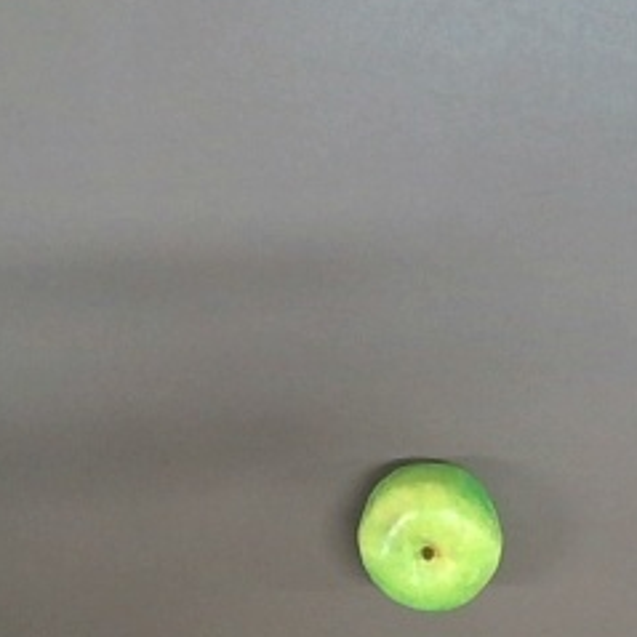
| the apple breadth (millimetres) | 79 |
